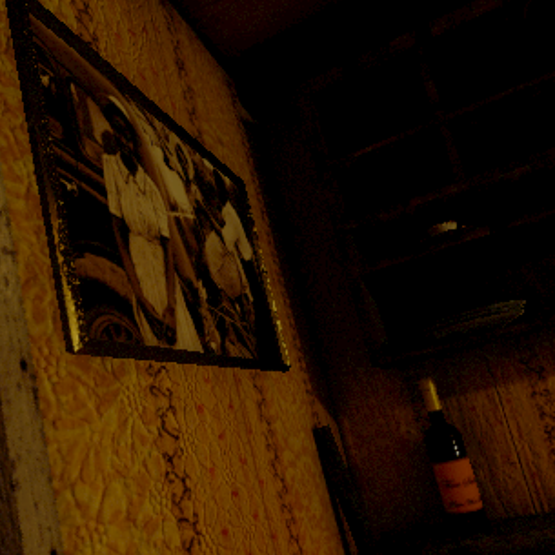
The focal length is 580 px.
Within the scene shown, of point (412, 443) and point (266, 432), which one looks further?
point (412, 443)

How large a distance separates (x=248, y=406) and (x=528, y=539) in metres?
0.91

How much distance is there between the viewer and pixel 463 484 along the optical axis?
1786mm

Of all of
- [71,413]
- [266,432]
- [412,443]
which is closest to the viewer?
[71,413]

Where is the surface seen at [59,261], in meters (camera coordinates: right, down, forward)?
(-0.31, -0.02, 0.78)

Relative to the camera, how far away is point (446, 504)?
5.91 feet

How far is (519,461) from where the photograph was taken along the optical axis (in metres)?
1.89

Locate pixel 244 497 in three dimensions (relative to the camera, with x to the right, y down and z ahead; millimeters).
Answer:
(-69, 447, 1141)

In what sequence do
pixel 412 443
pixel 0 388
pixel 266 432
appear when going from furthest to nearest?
pixel 412 443 → pixel 266 432 → pixel 0 388

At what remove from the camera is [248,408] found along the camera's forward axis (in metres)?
1.31

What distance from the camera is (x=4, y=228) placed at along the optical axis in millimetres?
634

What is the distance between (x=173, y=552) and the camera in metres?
0.84

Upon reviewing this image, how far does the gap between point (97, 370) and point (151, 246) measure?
13.7 inches

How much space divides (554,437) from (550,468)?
94 mm

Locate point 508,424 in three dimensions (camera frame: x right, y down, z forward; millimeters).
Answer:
(707, 473, 1923)

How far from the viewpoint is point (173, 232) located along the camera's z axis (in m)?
1.22

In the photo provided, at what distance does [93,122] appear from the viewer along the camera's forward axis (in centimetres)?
103

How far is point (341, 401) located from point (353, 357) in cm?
16

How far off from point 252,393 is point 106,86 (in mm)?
740

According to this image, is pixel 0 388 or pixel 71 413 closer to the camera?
pixel 0 388

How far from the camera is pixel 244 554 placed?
106 centimetres

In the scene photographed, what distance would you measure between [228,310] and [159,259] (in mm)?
314
